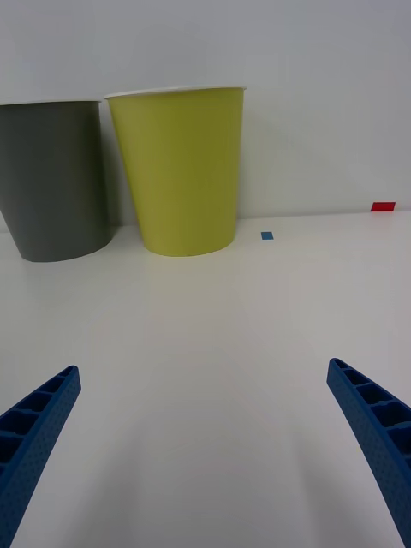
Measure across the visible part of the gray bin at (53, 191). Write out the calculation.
Real size ≈ 22.9 cm
Edges: (44, 102), (58, 259)
Size in the image = √((58 − 44)² + (259 − 102)²) = 158 px
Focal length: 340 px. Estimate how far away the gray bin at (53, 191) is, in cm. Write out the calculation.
Distance = focal length × real size / size in the image = 340 × 22.9 / 158 = 49.3 cm
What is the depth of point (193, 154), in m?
0.45
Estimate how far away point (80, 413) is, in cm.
26.2
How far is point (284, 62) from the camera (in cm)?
54.1
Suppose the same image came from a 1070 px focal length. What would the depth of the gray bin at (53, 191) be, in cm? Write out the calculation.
Distance = focal length × real size / size in the image = 1070 × 22.9 / 158 = 155.1 cm
